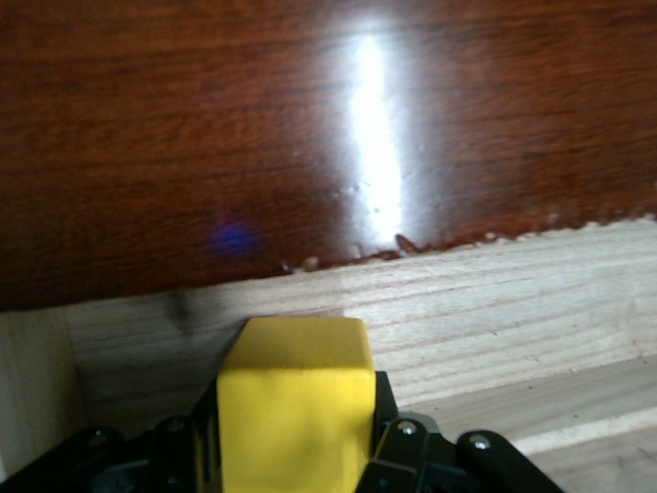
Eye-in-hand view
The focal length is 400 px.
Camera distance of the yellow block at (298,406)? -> Depth: 126mm.
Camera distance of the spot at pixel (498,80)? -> Depth: 93mm.
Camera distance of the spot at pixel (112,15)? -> Depth: 82mm.
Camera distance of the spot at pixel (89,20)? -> Depth: 81mm.
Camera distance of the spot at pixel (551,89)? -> Depth: 95mm.
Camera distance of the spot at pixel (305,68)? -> Depth: 88mm.
